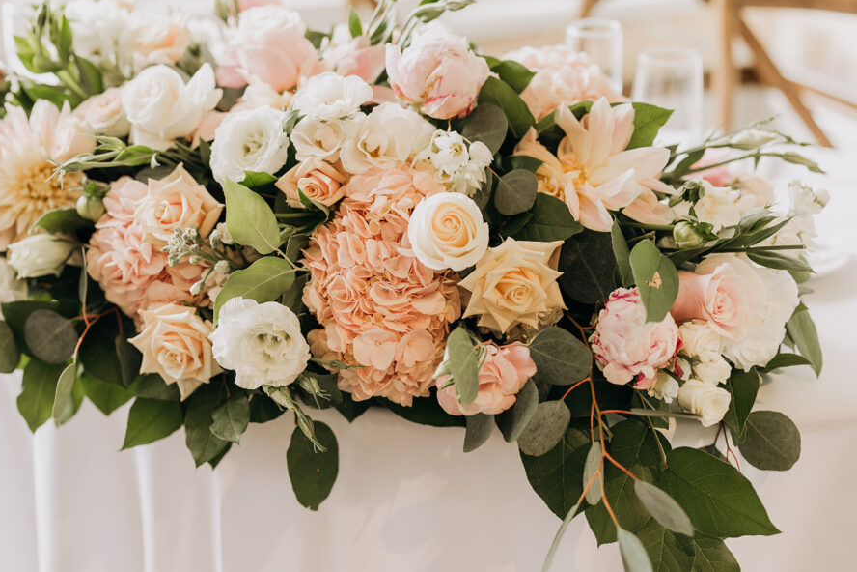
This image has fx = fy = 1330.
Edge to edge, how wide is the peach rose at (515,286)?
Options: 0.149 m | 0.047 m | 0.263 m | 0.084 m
0.084 m
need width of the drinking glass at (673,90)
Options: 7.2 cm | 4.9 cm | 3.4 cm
7.2 cm
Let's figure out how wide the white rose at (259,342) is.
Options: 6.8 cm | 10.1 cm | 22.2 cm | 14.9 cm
6.8 cm
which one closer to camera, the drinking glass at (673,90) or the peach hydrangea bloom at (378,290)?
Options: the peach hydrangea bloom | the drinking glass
the peach hydrangea bloom
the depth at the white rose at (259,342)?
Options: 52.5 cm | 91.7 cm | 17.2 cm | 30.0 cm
91.7 cm
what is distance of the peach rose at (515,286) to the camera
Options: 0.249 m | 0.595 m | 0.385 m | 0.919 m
0.919 m
